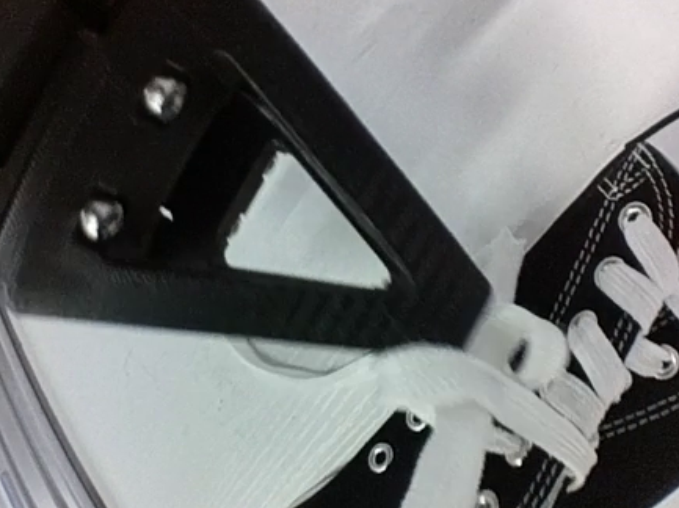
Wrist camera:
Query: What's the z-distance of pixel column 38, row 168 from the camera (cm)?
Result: ~7.4 cm.
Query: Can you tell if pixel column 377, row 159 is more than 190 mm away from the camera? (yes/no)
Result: No.
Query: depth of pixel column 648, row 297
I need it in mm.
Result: ~121 mm.
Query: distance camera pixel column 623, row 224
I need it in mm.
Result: ~130 mm.
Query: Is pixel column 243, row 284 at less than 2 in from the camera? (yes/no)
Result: No.
